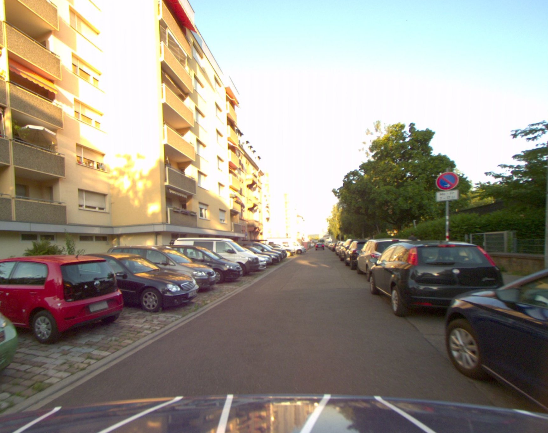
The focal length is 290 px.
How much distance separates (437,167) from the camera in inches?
1136

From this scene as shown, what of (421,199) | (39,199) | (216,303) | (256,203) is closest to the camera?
(216,303)

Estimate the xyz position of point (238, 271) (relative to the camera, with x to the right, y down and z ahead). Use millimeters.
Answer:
(-1693, 2465, 12647)

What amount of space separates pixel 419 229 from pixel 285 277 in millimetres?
13329

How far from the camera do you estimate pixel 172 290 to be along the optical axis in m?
6.81

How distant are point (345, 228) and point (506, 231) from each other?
42736mm

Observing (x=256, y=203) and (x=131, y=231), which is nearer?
(x=131, y=231)

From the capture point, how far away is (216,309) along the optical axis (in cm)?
779

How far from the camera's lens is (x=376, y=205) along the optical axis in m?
29.4

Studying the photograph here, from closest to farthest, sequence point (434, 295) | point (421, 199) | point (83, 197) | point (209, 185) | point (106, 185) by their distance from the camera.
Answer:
point (434, 295), point (83, 197), point (106, 185), point (209, 185), point (421, 199)

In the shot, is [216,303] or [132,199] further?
[132,199]

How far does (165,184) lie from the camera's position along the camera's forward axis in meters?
18.6

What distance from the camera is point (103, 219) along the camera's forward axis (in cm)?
1768

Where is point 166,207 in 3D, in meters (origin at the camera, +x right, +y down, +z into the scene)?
(-7.32, -0.61, 18.59)

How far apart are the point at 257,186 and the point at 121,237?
29319 mm

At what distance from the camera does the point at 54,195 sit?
48.6ft

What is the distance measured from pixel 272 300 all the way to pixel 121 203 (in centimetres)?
1493

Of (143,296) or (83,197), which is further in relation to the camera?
(83,197)

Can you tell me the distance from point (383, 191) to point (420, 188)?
2802 millimetres

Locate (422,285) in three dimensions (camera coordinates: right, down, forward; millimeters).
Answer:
(2550, 1243, 5408)

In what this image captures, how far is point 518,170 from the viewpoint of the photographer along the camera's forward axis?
17239mm

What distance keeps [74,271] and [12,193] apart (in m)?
11.5

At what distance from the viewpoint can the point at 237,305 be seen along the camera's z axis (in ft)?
26.1
